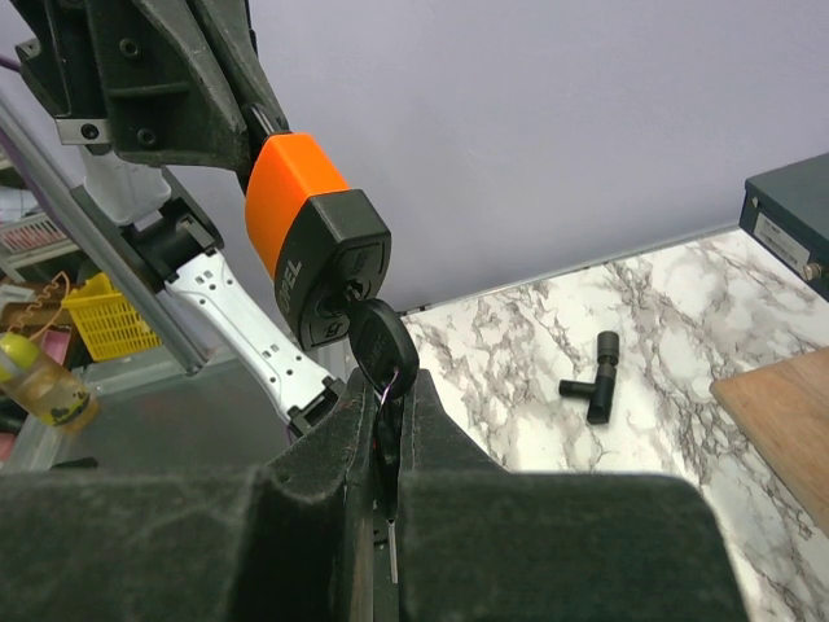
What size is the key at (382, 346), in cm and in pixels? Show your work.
Real size ≈ 2.5 cm
Edge pixels: (360, 302), (406, 393)
Apparent size = √((406 - 360)² + (393 - 302)²) = 102 px
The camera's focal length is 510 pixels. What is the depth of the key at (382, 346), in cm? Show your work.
Distance from the camera = focal length × real size / apparent size = 510 × 2.5 / 102 = 12.5 cm
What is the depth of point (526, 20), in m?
0.584
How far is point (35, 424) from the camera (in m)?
0.787
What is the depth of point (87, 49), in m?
0.189
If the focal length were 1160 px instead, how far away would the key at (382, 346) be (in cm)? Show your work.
Distance from the camera = focal length × real size / apparent size = 1160 × 2.5 / 102 = 28.4 cm
